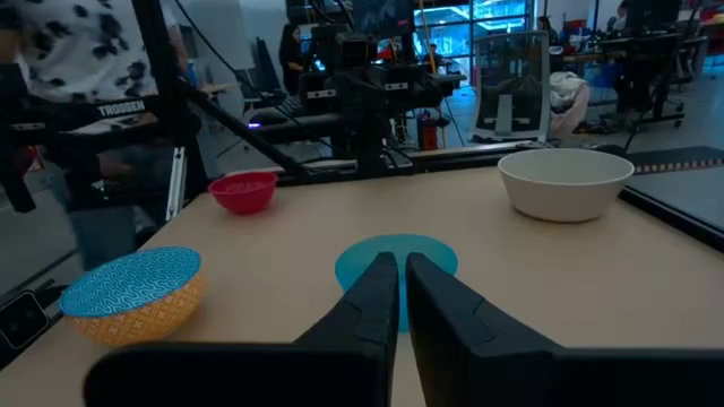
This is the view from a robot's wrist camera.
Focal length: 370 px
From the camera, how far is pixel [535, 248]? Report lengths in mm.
435 mm

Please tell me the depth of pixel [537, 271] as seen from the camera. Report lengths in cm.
39.0 cm

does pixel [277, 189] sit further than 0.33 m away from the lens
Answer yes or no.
Yes

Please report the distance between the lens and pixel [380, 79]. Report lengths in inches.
23.7 in

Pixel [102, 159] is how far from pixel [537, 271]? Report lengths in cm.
82.7 cm

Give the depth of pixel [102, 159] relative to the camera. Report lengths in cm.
74.9 cm

